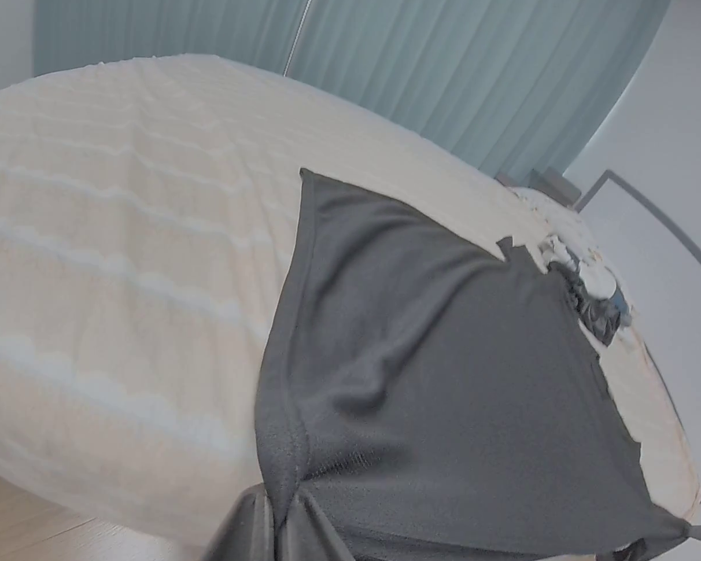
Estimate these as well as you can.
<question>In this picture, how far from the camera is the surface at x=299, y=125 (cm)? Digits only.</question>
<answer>56.7</answer>
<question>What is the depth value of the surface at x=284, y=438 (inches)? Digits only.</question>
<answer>4.5</answer>
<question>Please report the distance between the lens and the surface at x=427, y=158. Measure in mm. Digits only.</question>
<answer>930</answer>
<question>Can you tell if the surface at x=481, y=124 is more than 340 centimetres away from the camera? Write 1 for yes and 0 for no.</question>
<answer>0</answer>
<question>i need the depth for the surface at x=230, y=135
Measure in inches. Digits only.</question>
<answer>15.1</answer>
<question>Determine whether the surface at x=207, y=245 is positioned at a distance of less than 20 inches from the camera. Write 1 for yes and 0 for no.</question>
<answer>1</answer>
